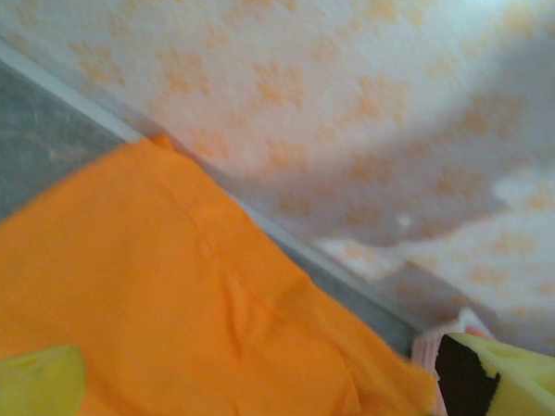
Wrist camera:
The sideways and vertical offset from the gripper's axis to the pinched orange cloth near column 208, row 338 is 2.1 in left and 8.3 in down.
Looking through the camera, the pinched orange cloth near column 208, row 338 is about 15.2 in away.
